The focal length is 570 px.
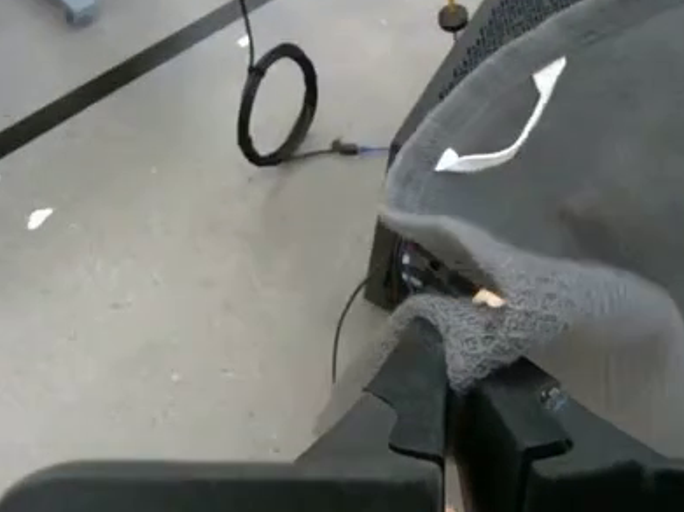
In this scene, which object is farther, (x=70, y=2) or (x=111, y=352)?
(x=70, y=2)

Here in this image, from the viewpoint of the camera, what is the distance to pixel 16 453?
1127 millimetres

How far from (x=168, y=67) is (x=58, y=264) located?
61.4cm

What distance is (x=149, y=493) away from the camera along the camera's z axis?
0.119 feet

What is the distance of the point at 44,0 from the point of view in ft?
5.44

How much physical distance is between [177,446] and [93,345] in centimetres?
28.4

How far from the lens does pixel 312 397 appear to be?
3.881 feet

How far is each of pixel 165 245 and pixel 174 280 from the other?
9.2cm

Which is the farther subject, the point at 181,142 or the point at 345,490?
the point at 181,142

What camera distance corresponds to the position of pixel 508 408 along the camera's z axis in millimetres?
70

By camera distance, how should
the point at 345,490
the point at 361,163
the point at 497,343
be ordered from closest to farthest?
the point at 345,490, the point at 497,343, the point at 361,163

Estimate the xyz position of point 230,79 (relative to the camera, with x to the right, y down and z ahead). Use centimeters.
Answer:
(-29.8, -47.8, 156.3)

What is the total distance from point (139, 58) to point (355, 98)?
0.60m

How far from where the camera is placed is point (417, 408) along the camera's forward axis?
7.0 centimetres

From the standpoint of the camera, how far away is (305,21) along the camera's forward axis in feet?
5.53

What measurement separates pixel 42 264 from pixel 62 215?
126mm

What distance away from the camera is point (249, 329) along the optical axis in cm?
124.8

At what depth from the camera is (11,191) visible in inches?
54.31

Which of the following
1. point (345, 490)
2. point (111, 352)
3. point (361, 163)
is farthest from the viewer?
point (361, 163)

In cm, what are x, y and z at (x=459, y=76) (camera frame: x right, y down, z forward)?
(17.4, -26.6, 82.4)

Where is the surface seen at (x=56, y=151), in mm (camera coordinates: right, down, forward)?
(-688, -255, 1435)

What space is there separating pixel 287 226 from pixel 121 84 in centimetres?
61.3
